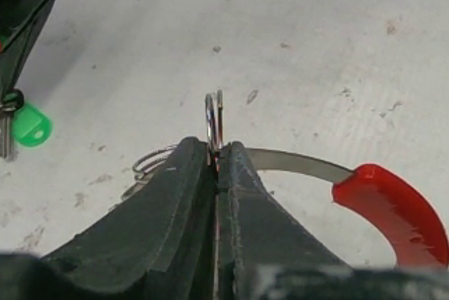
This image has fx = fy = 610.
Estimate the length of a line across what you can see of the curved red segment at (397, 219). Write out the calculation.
Physical size ~ 1.6 cm
Edge pixels: (383, 233), (422, 195)
Size in pixels = sqrt((422 - 383)**2 + (233 - 195)**2) = 54 px
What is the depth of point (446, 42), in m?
0.363
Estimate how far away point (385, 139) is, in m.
0.328
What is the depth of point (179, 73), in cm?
37.6
